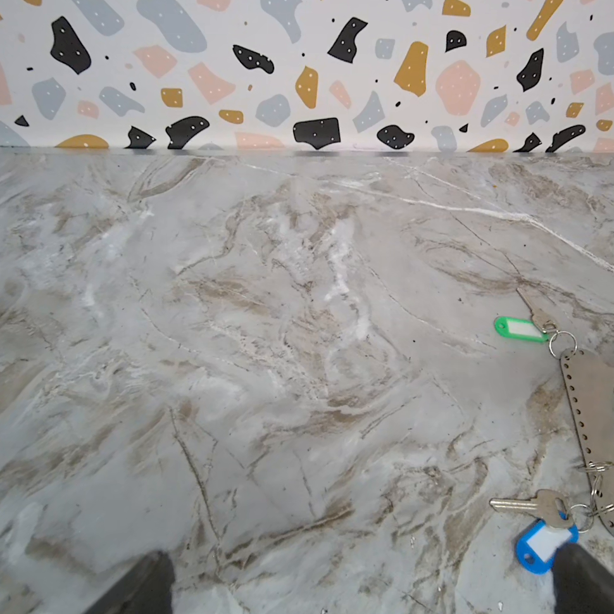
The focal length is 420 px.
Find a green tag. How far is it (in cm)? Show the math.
Position in the image: (513, 326)
Edge pixels: (494, 326), (542, 332)
Apparent span = sqrt((542 - 494)^2 + (332 - 326)^2) = 48 px
Real span: about 4.4 cm
Distance = focal length * real span / apparent span = 420 * 4.4 / 48 = 38.5 cm
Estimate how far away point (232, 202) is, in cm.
42.4
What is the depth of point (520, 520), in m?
0.280
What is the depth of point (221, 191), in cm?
43.2
